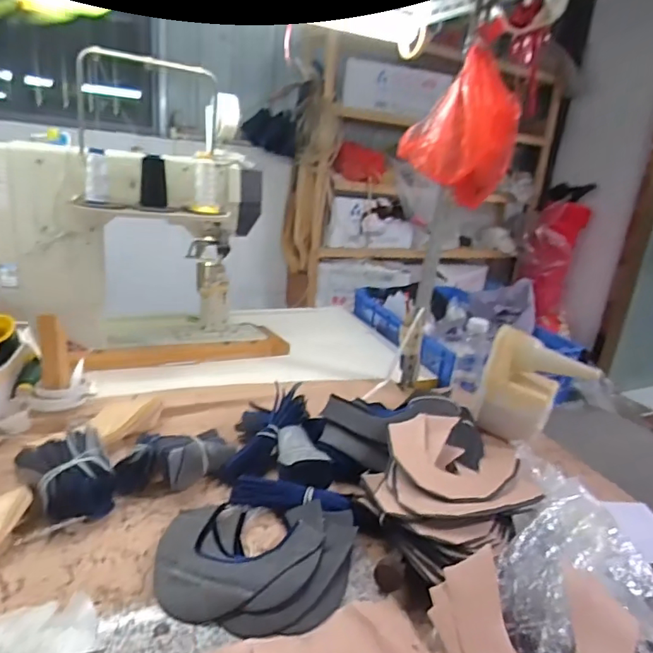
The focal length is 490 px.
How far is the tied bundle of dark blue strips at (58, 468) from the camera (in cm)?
67.8
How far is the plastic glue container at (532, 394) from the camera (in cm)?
93.7
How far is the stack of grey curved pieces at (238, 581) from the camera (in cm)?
60.7
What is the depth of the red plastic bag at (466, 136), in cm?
91.5
